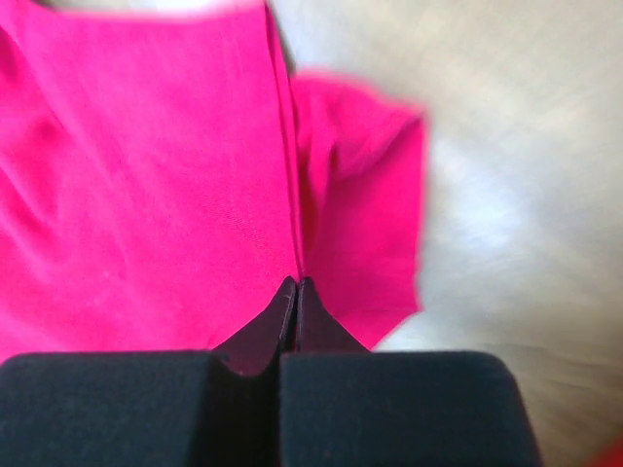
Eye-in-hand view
Question: I'm trying to figure out if the spot at pixel column 587, row 36 or the magenta cloth seen at column 146, row 196 is closer to the camera. Which?
Answer: the spot at pixel column 587, row 36

Question: Is the sleeve seen at column 365, row 214 at less than 29 centimetres from the camera? Write 1 for yes and 0 for no.
Answer: 1

Question: From the camera, how far is the spot at pixel column 341, row 194? I need it in centimeters.
Answer: 17.5 centimetres

Question: How far into the scene is the spot at pixel column 503, row 129, counting from the camera? I need it in centimeters.
Answer: 16.2 centimetres

Question: Depth-wise, the spot at pixel column 30, row 194 or the spot at pixel column 414, row 17: which comes first?
Answer: the spot at pixel column 414, row 17

